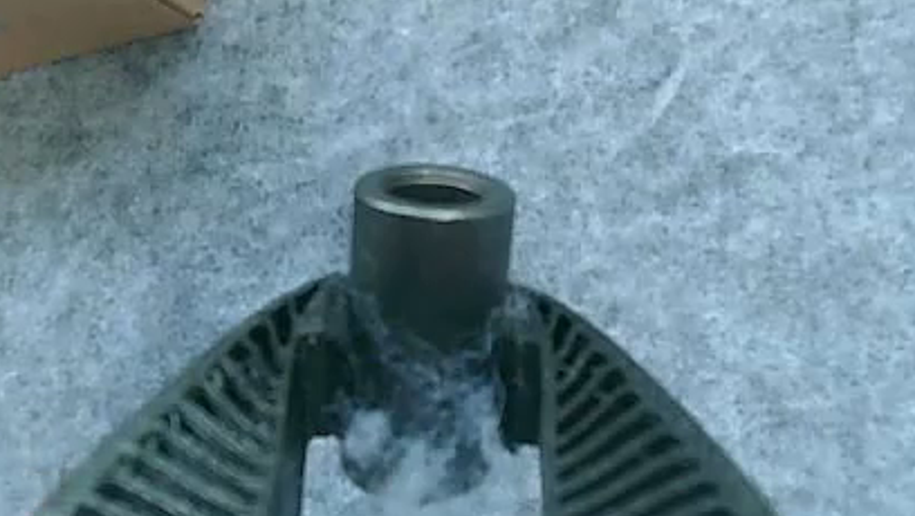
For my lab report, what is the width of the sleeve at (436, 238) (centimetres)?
About 1.8 cm across.
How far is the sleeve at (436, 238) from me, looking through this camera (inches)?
Depth: 4.2 in.
